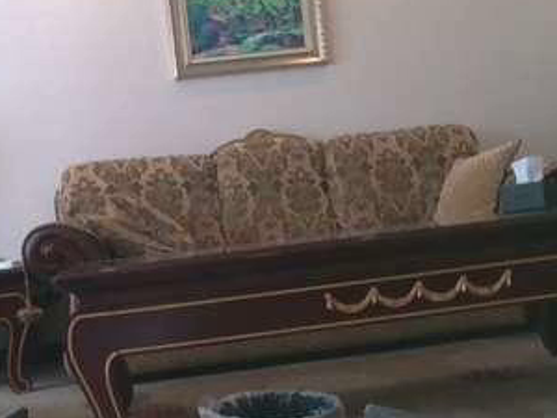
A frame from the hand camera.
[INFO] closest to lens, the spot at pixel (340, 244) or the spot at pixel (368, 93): the spot at pixel (340, 244)
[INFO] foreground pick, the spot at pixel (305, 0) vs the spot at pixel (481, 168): the spot at pixel (481, 168)
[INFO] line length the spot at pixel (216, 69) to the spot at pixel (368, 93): 0.82 m
